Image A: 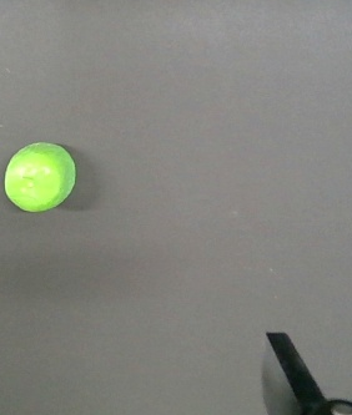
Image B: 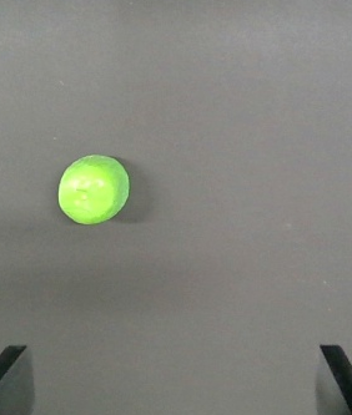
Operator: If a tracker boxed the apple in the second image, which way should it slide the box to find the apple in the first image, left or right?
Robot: Left
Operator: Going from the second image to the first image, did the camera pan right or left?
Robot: Right
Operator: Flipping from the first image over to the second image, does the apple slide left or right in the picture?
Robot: Right
